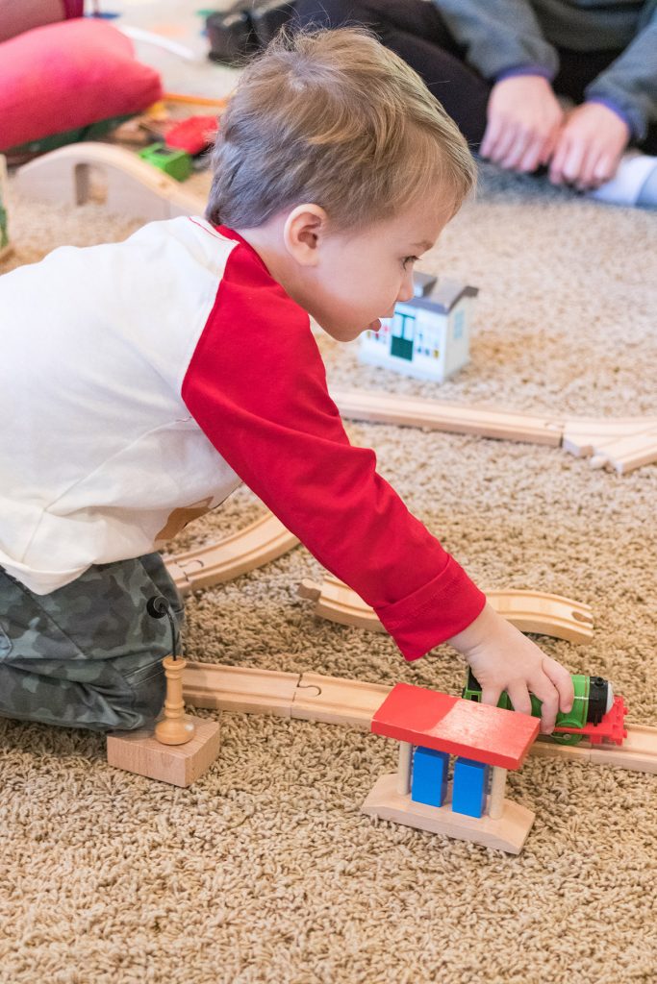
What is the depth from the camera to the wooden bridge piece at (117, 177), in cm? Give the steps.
Opposite edges: (17, 170), (204, 204)
Real span across the view ~ 19.6 cm
Apparent span = sqrt((204 - 17)**2 + (204 - 170)**2) = 190 px
Focal length ~ 2440 px
Depth = focal length * real span / apparent span = 2440 * 19.6 / 190 = 251.7 cm
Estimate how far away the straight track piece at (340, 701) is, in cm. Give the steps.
Opposite edges: (294, 693), (379, 709)
Real span across the view ~ 5.5 cm
Apparent span = sqrt((379 - 294)**2 + (709 - 693)**2) = 86 px
Depth = focal length * real span / apparent span = 2440 * 5.5 / 86 = 156.0 cm
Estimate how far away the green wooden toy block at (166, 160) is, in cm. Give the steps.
Opposite edges: (142, 148), (190, 176)
Real span across the view ~ 6.1 cm
Apparent span = sqrt((190 - 142)**2 + (176 - 148)**2) = 56 px
Depth = focal length * real span / apparent span = 2440 * 6.1 / 56 = 265.8 cm
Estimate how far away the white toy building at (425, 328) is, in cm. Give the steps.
Opposite edges: (363, 334), (467, 362)
Real span across the view ~ 8.8 cm
Apparent span = sqrt((467 - 363)**2 + (362 - 334)**2) = 108 px
Depth = focal length * real span / apparent span = 2440 * 8.8 / 108 = 198.8 cm
